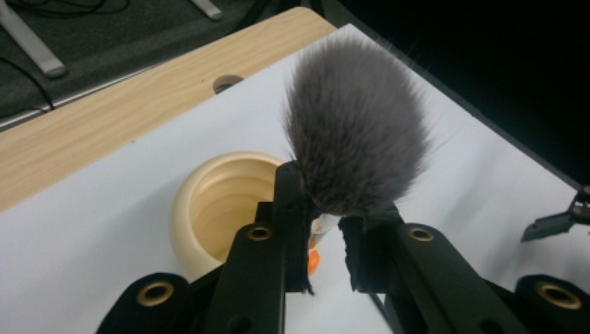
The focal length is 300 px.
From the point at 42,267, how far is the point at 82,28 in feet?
4.933

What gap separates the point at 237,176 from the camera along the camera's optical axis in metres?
0.238

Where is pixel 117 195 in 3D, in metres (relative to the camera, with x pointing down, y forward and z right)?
(0.026, 0.279, -0.165)

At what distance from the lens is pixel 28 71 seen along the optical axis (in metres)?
1.184

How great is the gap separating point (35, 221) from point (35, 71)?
130.8 cm

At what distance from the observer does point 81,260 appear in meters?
0.245

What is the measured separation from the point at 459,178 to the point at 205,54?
384 millimetres

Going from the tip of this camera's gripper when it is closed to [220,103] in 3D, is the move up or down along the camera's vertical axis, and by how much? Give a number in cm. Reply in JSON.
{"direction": "up", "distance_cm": 8.4}

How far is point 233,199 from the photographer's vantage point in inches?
10.18

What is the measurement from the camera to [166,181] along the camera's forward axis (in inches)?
11.67

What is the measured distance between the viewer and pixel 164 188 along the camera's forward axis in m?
0.292

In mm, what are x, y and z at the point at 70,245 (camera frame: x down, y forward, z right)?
(65, 249, -187)

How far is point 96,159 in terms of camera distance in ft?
1.043

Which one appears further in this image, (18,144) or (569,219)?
(18,144)

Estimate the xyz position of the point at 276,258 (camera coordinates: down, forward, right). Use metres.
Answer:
(0.020, 0.065, -0.004)

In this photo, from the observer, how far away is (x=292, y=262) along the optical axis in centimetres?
7.7

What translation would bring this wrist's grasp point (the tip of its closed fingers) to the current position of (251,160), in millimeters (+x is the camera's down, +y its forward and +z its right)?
(-12, 109, -42)

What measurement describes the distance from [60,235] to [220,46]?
1.044 feet

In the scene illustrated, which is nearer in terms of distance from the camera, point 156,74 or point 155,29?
point 156,74

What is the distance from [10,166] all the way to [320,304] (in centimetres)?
32.7

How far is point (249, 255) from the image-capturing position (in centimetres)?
6.6

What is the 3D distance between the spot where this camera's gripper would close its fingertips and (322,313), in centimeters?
19.7

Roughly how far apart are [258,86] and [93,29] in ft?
4.547

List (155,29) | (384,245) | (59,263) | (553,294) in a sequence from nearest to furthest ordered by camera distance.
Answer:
(553,294) < (384,245) < (59,263) < (155,29)

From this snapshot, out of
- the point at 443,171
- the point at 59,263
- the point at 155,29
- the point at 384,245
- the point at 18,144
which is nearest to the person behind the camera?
the point at 384,245

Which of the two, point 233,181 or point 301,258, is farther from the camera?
point 233,181

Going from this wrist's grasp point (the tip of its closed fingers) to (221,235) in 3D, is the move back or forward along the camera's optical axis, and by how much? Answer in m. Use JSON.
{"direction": "forward", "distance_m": 0.135}
